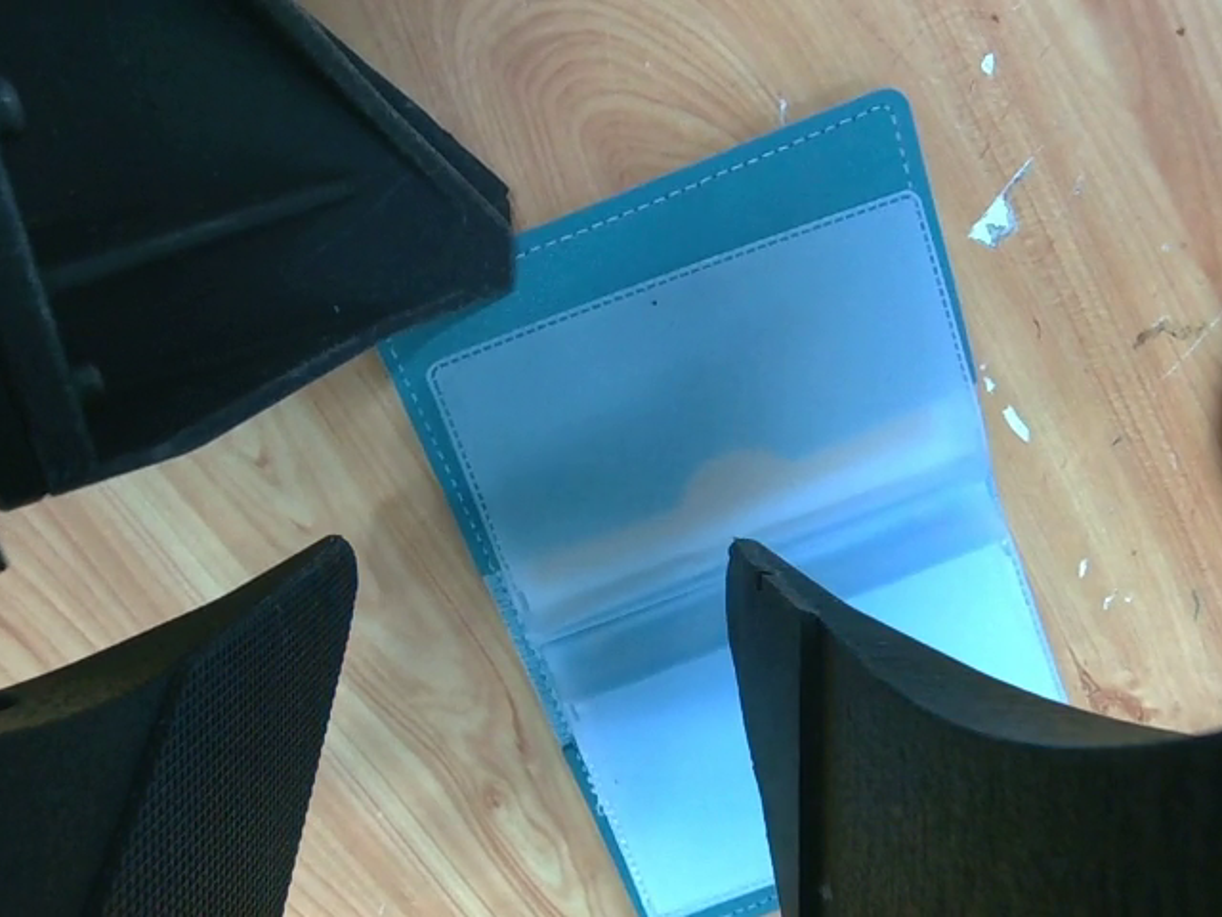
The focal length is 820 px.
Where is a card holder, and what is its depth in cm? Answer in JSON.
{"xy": [707, 390], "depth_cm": 15.5}
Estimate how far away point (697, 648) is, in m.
0.169
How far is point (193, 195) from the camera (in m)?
0.097
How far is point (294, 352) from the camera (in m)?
0.112
